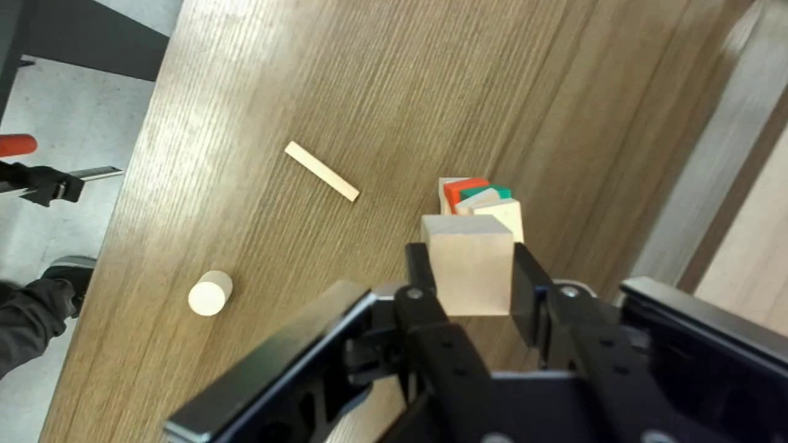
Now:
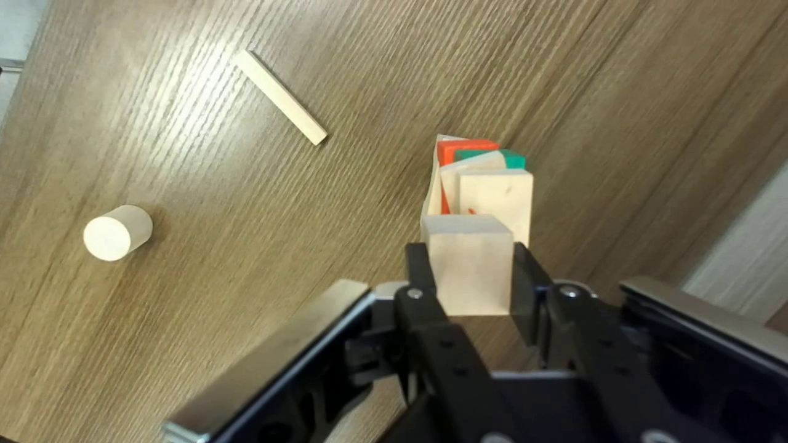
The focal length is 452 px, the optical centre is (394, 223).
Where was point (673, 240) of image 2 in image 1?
[623, 225]
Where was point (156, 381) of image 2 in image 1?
hidden
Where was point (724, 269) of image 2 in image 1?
[665, 240]
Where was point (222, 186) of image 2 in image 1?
[283, 244]
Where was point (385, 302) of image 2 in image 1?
on the gripper
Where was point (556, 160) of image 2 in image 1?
[528, 182]
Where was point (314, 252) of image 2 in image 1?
[360, 282]
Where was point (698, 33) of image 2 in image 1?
[609, 78]
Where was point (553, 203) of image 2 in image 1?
[532, 214]
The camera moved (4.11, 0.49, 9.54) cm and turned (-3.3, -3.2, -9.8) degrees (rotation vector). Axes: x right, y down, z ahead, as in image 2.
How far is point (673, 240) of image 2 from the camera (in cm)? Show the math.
Match in image 1: (623, 225)
Lens distortion: small
Corrected for the turn = (623, 225) rotated by (3.3, 3.2, 9.8) degrees = (654, 241)
Parallax in x = 654 - 673 = -19 px
Pixels from centre = 654 - 394 = 260 px
Depth = (focal length * move right - pixels from centre * move ahead) / parallax = (452 * 4.11 - 260 * 9.54) / (-19) = (1857.72 - 2480.4) / (-19) = -622.68 / (-19) = 32.8 cm
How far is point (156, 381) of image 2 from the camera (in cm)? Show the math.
Match in image 1: hidden, so can't triangulate
Estimated depth ≈ 34.9 cm
